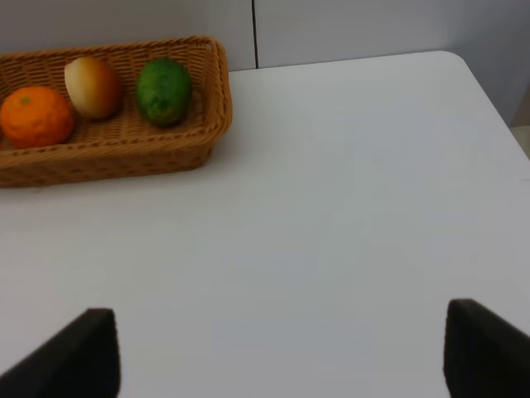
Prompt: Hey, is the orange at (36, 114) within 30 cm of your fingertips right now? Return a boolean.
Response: False

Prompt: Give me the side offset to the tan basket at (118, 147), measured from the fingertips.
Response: The TCP must translate sideways to align with the tan basket at (118, 147), by 13.2 cm to the left.

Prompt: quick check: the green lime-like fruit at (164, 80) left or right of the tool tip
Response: Relative to the end effector, the green lime-like fruit at (164, 80) falls on the left.

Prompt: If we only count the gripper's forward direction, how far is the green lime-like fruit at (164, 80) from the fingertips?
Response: Projected onto the approach axis, the distance from the fingertips to the green lime-like fruit at (164, 80) comes to 39.9 cm.

